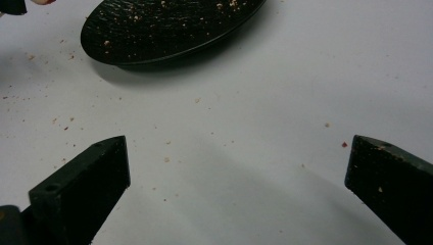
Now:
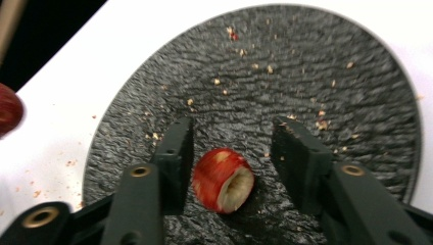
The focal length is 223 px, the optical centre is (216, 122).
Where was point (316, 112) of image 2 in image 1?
[231, 0]
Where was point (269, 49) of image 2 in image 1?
out of view
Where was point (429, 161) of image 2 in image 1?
[275, 21]
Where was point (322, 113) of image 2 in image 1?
[233, 0]
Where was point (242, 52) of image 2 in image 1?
out of view
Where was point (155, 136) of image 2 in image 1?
[135, 16]
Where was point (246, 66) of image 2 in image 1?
out of view
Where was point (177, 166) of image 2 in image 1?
on the gripper
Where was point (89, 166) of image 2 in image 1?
[85, 25]
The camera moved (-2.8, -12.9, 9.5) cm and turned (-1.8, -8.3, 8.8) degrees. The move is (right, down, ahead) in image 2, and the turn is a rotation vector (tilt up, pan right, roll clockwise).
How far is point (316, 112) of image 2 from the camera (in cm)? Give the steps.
In image 1: (231, 0)
Lens distortion: small
Corrected for the turn = (231, 0) rotated by (1.8, 8.3, -8.8) degrees = (244, -15)
Parallax in y = -15 - 112 = -127 px
Pixels from centre = -15 - 122 = -137 px
Depth = (focal length × move down - pixels from centre × move ahead) / parallax = (223 × (-12.9) - (-137) × 9.5) / (-127) = (-2876.7 - (-1301.5)) / (-127) = -1575.2 / (-127) = 12.4 cm
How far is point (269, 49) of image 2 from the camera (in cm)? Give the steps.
In image 1: out of view, so can't triangulate
Estimated depth ≈ 16.1 cm
